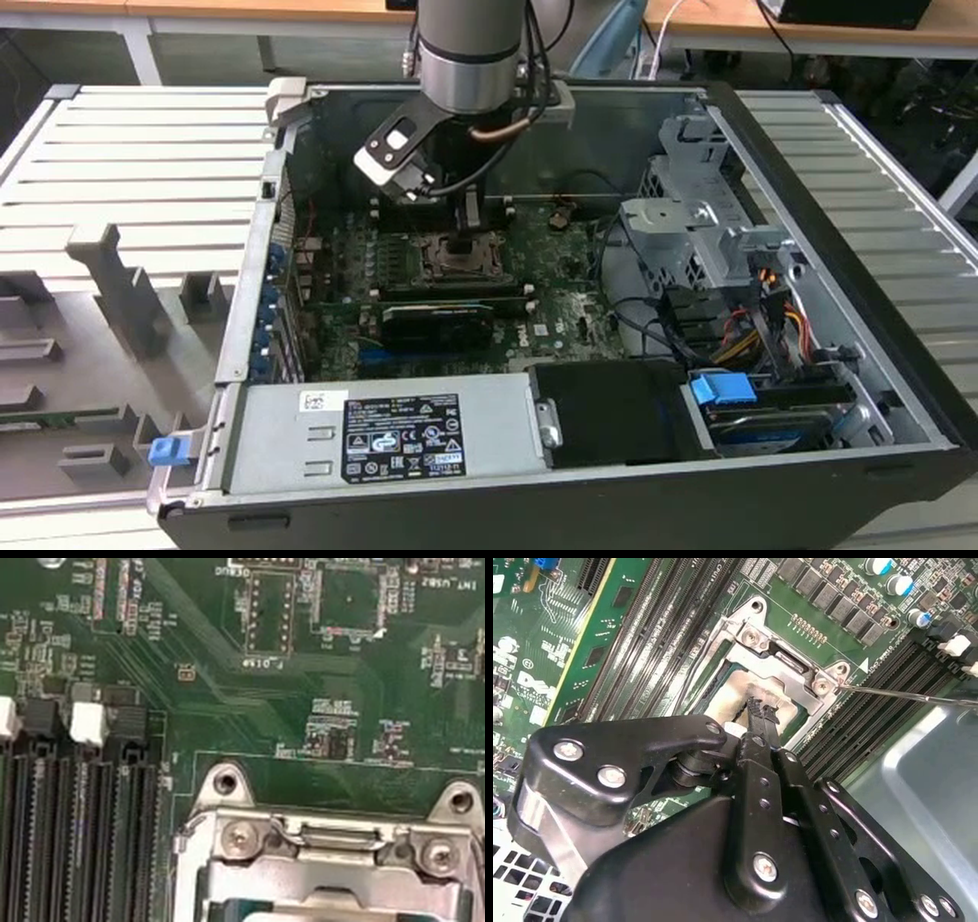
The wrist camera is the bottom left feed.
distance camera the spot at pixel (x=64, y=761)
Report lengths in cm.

17.6

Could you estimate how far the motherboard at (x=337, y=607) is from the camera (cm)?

17.4

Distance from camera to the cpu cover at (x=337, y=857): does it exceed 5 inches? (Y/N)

Y

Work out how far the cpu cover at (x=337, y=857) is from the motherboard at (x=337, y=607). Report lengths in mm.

59

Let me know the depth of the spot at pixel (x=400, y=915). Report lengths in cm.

16.9

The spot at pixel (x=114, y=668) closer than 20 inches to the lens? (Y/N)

Y

